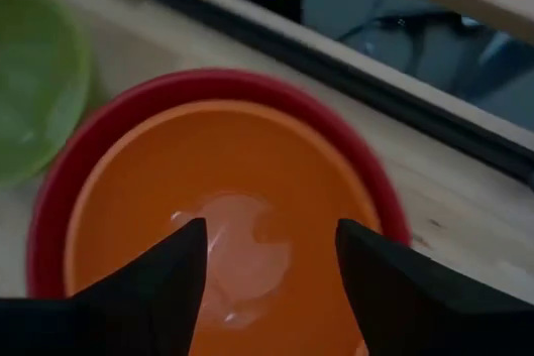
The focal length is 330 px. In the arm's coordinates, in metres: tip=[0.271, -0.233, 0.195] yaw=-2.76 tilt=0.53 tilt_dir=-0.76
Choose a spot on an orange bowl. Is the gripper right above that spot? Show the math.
Orange bowl: at (222, 160)
Going straight down, the gripper lands at: (298, 221)
Error right in the picture ≈ -0.058 m
Error up in the picture ≈ 0.048 m
Picture right, in the arm's axes = (cos(yaw), sin(yaw)) = (cos(-2.76), sin(-2.76)) = (-0.928, -0.372)
Picture up, in the arm's axes = (-sin(yaw), cos(yaw)) = (0.372, -0.928)
Move = error right × picture right + error up × picture up = -0.058 × (-0.928, -0.372) + 0.048 × (0.372, -0.928) = (0.072, -0.023) m
New position = tip + move = (0.271, -0.233) + (0.072, -0.023) = (0.343, -0.256) m
Length of the move = √(0.072² + (-0.023)²) = 0.076 m
Lined up (within 0.02 m)? 0.076 ≥ 0.02, so no
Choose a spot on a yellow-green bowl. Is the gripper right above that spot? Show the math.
Yellow-green bowl: at (7, 83)
Going straight down, the gripper lands at: (298, 221)
Error right in the picture ≈ -0.316 m
Error up in the picture ≈ 0.149 m
Picture right, in the arm's axes = (cos(yaw), sin(yaw)) = (cos(-2.76), sin(-2.76)) = (-0.928, -0.372)
Picture up, in the arm's axes = (-sin(yaw), cos(yaw)) = (0.372, -0.928)
Move = error right × picture right + error up × picture up = -0.316 × (-0.928, -0.372) + 0.149 × (0.372, -0.928) = (0.349, -0.021) m
New position = tip + move = (0.271, -0.233) + (0.349, -0.021) = (0.620, -0.254) m
Length of the move = √(0.349² + (-0.021)²) = 0.350 m
Lined up (within 0.02 m)? 0.350 ≥ 0.02, so no
